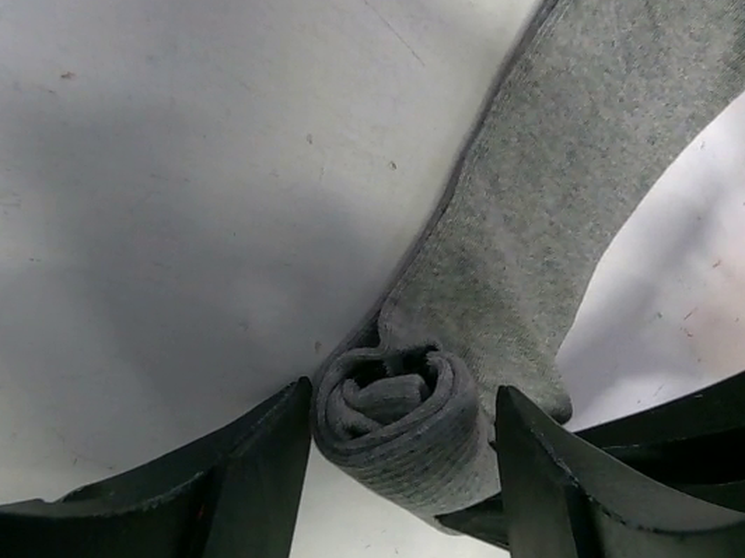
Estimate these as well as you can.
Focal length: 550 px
Is the arm lined up on the grey sock at [619, 73], give or take 50 mm?
No.
Suppose you drive the end effector forward by 38 mm. Would you still come up short of the grey sock at [619, 73]?
Yes.
